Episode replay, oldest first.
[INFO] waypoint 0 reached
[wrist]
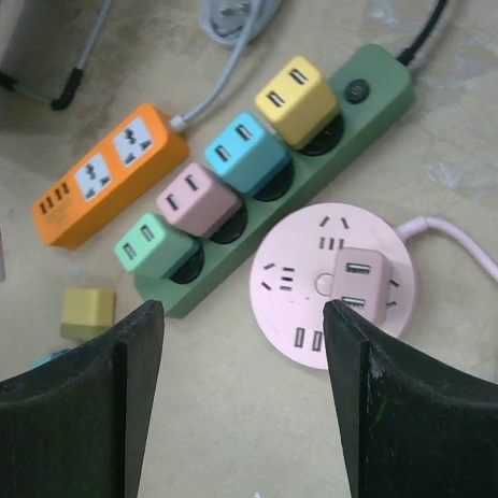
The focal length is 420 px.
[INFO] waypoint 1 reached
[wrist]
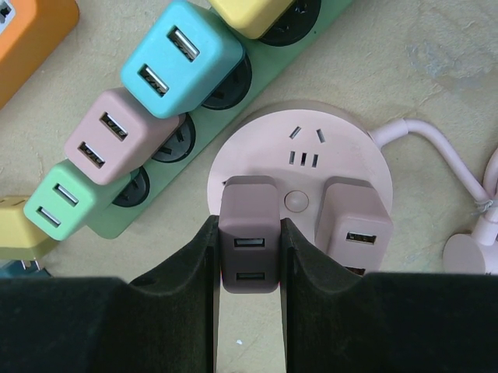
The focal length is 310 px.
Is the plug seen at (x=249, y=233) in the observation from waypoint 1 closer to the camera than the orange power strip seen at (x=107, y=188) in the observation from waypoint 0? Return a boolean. true
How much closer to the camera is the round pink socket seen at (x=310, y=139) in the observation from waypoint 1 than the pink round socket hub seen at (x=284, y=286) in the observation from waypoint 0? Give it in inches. 4.7 in
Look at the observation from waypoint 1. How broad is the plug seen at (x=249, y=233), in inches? about 1.0 in
